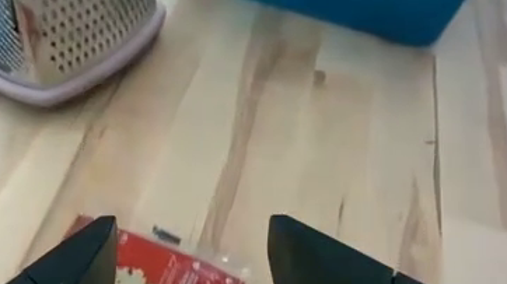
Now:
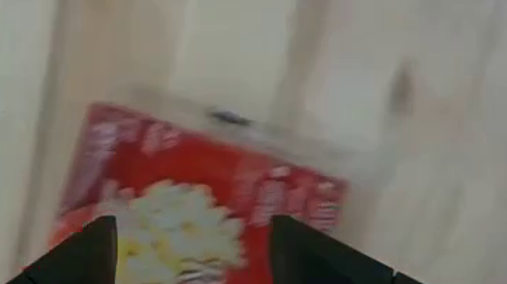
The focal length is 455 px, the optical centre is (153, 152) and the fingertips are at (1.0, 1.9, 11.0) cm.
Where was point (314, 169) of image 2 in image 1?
[221, 269]
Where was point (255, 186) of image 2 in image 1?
[178, 276]
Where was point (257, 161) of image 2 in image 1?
[181, 258]
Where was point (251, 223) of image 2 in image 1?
out of view
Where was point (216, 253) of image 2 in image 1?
out of view
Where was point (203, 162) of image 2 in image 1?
[142, 256]
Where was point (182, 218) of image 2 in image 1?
out of view
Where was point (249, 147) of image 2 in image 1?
[177, 249]
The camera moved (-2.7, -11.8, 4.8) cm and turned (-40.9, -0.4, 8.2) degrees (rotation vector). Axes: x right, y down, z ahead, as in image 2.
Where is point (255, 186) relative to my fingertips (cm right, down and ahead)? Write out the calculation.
In image 1: (178, 276)
Lens distortion: small
Without the rotation = (178, 276) rotated by (40.9, 0.4, -8.2) degrees = (177, -71)
Shift in y = -71 - 186 = -257 px
Pixels from centre = -71 - 152 = -223 px
Depth = (focal length * move down - pixels from centre * move ahead) / shift = (455 * (-11.8) - (-223) * 4.8) / (-257) = (-5369 - (-1070.4)) / (-257) = -4298.6 / (-257) = 16.7 cm
Right of the camera = (x - centre x) * depth / focal length = (255 - 153) * 16.7 / 455 = 3.7 cm
Down from the camera = (y - centre y) * depth / focal length = (186 - 152) * 16.7 / 455 = 1.2 cm
From the fingertips = (right, down, depth) - fingertips = (3.7, 1.2, 16.7) - (1.0, 1.9, 11.0) = (2.7, -0.7, 5.7) cm
Between the fingers? no
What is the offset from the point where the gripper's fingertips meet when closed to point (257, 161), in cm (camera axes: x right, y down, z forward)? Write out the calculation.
In image 1: (181, 258)
Lens distortion: small
Without the rotation = (181, 258) rotated by (40.9, 0.4, -8.2) degrees = (178, -93)
Shift in y = -93 - 161 = -254 px
Pixels from centre = -93 - 152 = -245 px
Depth = (focal length * move down - pixels from centre * move ahead) / shift = (455 * (-11.8) - (-245) * 4.8) / (-254) = (-5369 - (-1176)) / (-254) = -4193 / (-254) = 16.5 cm
Right of the camera = (x - centre x) * depth / focal length = (257 - 153) * 16.5 / 455 = 3.8 cm
Down from the camera = (y - centre y) * depth / focal length = (161 - 152) * 16.5 / 455 = 0.3 cm
From the fingertips = (right, down, depth) - fingertips = (3.8, 0.3, 16.5) - (1.0, 1.9, 11.0) = (2.8, -1.6, 5.5) cm
Between the fingers? no
